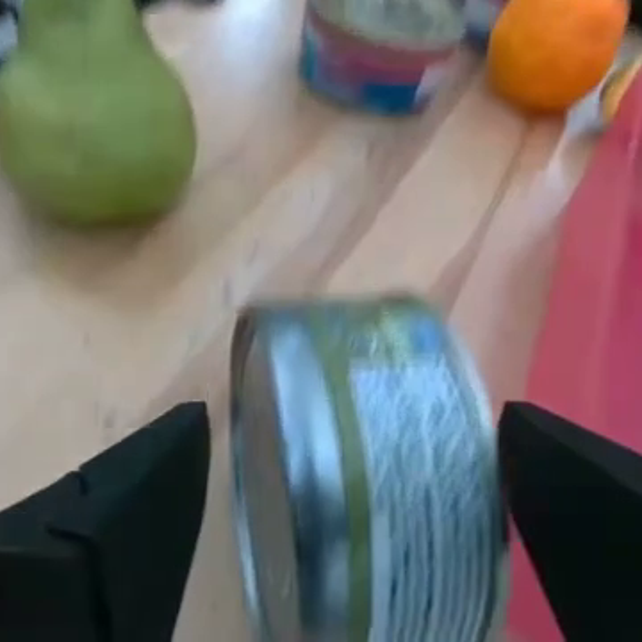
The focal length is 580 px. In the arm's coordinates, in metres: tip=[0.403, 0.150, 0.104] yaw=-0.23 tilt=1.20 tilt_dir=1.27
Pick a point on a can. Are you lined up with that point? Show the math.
Can: pixel (364, 468)
Going straight down, the gripper lands at: (350, 419)
Gap right in the image ~ 0.000 m
Gap up in the image ~ -0.016 m
Image right, in the arm's axes = (cos(yaw), sin(yaw)) = (cos(-0.23), sin(-0.23)) = (0.974, -0.228)
Image up, in the arm's axes = (-sin(yaw), cos(yaw)) = (0.228, 0.974)
Move = gap right * image right + gap up * image up = 0.000 * (0.974, -0.228) + (-0.016) * (0.228, 0.974) = (-0.004, -0.016) m
Goal = tip + move = (0.403, 0.150) + (-0.004, -0.016) = (0.399, 0.134) m
Distance to move = sqrt((-0.004)**2 + (-0.016)**2) = 0.016 m
Lined up (within 0.02 m)? 0.016 < 0.02, so yes
